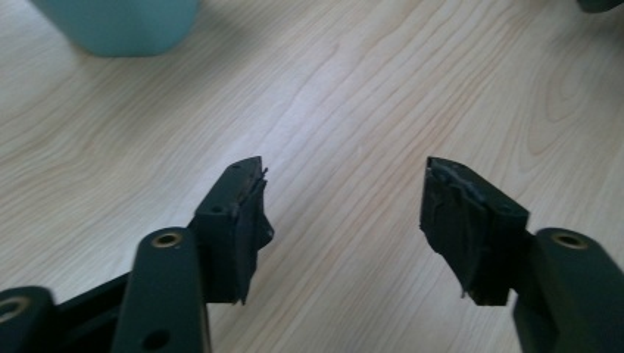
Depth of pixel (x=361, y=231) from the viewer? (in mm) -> approx. 156 millimeters
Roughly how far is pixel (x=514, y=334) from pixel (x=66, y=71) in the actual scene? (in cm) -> approx. 25.5 centimeters
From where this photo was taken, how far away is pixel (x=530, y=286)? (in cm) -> approx. 6.8 centimeters
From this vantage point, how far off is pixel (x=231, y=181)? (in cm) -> approx. 8.7 centimeters
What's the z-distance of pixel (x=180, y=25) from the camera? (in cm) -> approx. 15.7 centimeters
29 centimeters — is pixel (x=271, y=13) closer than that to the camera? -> yes
